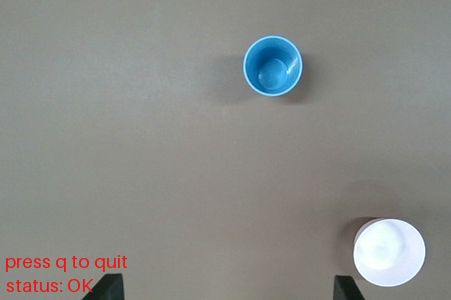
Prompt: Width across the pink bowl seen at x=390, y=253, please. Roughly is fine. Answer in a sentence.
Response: I'd estimate 0.12 m.

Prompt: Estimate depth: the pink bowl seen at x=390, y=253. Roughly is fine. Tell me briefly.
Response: Estimated at 0.63 m.

